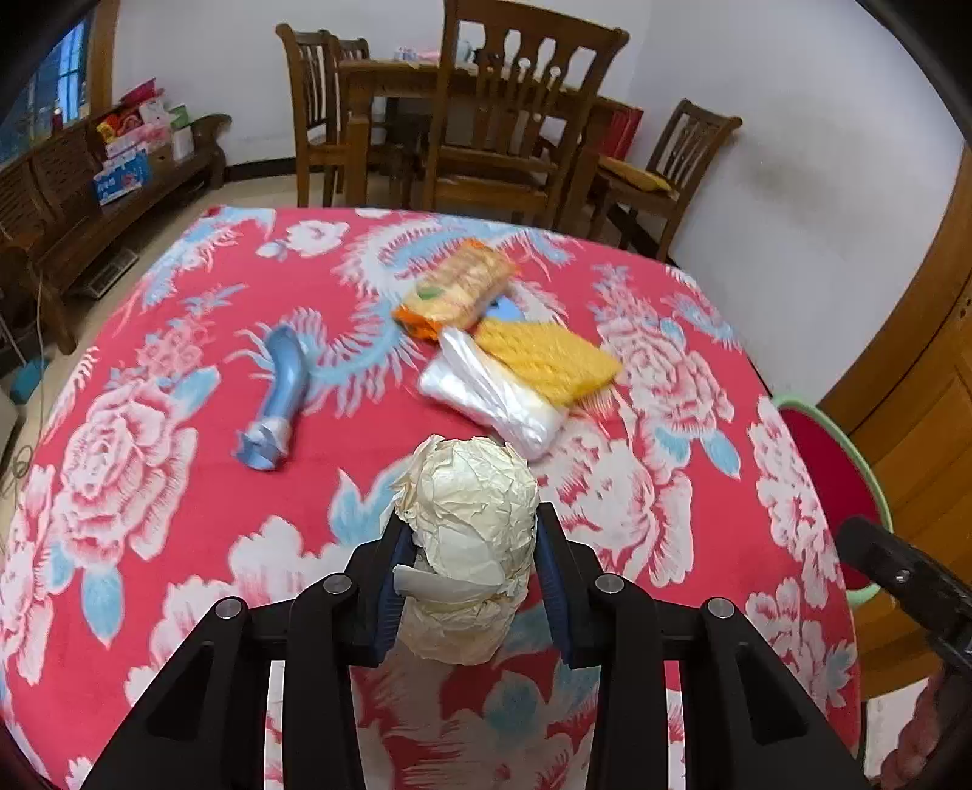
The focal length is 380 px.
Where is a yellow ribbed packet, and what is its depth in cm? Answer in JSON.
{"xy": [547, 362], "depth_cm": 17.5}
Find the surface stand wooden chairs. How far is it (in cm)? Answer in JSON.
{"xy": [517, 134], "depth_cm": 76.1}
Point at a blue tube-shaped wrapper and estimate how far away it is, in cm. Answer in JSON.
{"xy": [277, 405], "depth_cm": 16.1}
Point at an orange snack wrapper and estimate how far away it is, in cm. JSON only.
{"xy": [459, 286], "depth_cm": 22.1}
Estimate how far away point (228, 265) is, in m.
0.242
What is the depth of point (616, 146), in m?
1.579
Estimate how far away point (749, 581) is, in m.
0.155
